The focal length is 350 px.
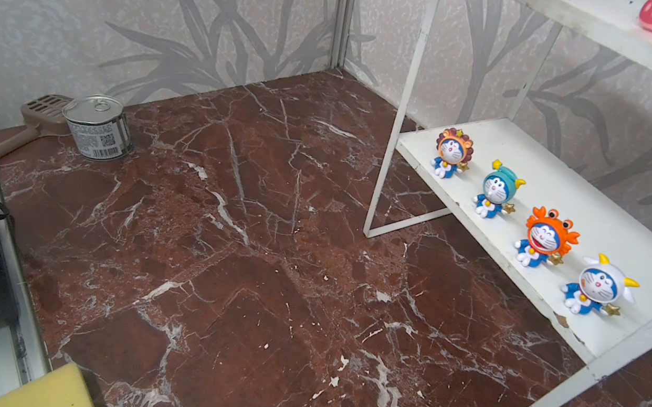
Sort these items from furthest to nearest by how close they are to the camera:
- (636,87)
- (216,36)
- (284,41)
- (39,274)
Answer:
(284,41), (216,36), (636,87), (39,274)

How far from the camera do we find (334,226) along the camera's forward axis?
1.757ft

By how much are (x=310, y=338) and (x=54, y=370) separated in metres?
0.25

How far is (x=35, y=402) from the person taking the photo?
309 millimetres

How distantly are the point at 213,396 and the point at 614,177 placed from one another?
65.6cm

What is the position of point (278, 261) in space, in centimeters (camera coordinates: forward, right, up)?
(47.5, -6.2, -7.4)

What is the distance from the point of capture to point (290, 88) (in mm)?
817

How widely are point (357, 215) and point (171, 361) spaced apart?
311 mm

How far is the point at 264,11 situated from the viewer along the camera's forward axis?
0.81 metres

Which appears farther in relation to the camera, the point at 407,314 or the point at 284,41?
the point at 284,41

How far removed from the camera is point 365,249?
0.51 m

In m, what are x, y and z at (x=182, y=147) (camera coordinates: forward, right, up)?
(0.618, -0.239, 0.087)

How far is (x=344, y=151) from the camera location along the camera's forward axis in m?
0.68

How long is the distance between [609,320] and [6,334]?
55.8cm

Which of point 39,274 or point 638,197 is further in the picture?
point 638,197

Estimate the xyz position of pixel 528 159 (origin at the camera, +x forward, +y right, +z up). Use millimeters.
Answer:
(428, 252, 51)

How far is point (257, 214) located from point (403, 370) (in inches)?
11.22

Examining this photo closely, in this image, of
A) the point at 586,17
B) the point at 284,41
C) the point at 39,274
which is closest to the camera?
the point at 586,17

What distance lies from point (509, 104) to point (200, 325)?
24.74 inches

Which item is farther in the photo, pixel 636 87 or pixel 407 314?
pixel 636 87

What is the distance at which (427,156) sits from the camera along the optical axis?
0.40m

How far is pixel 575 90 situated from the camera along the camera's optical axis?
22.36 inches

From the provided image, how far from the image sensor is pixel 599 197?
39.0 centimetres
